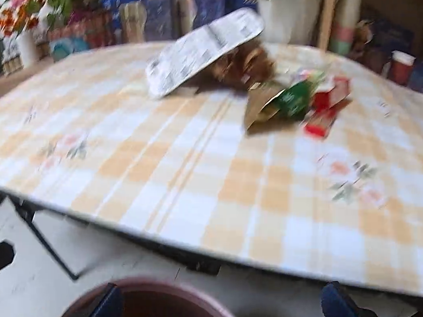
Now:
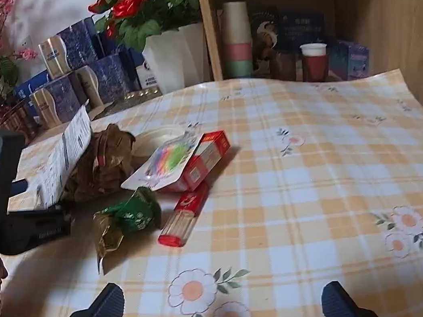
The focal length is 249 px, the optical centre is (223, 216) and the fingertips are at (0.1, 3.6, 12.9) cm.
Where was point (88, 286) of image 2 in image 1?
[227, 142]
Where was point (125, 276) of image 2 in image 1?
[273, 144]
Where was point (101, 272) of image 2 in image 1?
[245, 136]
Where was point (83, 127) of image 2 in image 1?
[251, 22]
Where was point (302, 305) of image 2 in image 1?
[415, 205]
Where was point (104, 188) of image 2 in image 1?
[248, 79]
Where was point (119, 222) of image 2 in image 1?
[277, 100]
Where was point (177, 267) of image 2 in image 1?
[323, 149]
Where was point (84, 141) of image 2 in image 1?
[254, 30]
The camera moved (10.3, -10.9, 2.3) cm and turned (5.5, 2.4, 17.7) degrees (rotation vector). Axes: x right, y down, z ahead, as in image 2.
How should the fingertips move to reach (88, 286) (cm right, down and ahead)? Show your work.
Match in image 1: (227, 142)
Lens distortion: too large to triangulate
Depth ≈ 19.8 cm
Right of the camera ≈ -12.5 cm
Down from the camera ≈ 6.4 cm
From the fingertips = (right, down, depth) - fingertips = (-12.5, 6.4, 19.8) - (0.1, 3.6, 12.9) = (-12.6, 2.8, 6.9) cm
Between the fingers? no
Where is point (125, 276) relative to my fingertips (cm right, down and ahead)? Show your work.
Match in image 1: (273, 144)
Lens distortion: too large to triangulate
Depth ≈ 20.1 cm
Right of the camera ≈ -8.6 cm
Down from the camera ≈ 5.3 cm
From the fingertips = (right, down, depth) - fingertips = (-8.6, 5.3, 20.1) - (0.1, 3.6, 12.9) = (-8.7, 1.7, 7.2) cm
Between the fingers? no
